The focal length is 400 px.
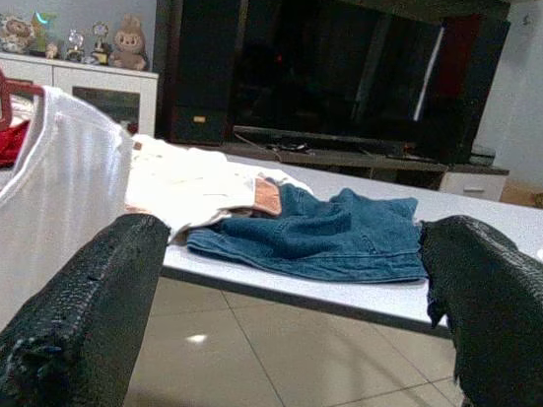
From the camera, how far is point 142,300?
8.6 cm

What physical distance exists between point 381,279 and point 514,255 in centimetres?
40.0

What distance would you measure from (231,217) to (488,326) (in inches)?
17.99

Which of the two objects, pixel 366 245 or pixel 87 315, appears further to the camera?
pixel 366 245

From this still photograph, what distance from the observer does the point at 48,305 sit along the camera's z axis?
6.3cm

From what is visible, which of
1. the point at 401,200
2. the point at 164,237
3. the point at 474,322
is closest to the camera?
the point at 474,322

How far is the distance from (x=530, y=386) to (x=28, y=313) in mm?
82

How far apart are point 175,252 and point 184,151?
511 millimetres

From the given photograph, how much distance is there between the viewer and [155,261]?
3.80 inches

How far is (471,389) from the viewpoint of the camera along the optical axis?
82 mm

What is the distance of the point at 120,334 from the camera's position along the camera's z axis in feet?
0.239

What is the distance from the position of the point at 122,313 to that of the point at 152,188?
619 millimetres

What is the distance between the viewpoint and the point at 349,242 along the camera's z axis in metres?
0.471

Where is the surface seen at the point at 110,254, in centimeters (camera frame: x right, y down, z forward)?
(-3.0, 1.0, 7.4)

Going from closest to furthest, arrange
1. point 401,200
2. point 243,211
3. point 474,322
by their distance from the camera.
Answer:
1. point 474,322
2. point 243,211
3. point 401,200

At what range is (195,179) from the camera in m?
0.707

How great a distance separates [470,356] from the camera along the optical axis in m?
0.083

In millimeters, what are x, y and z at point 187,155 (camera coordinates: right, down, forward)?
(-198, -114, 934)

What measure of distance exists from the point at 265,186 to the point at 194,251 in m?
0.197

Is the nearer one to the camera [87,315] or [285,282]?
[87,315]

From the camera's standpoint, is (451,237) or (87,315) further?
(451,237)

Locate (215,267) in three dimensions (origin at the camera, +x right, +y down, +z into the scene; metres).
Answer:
(-0.064, 0.073, 0.455)

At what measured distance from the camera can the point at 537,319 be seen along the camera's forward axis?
0.065 meters
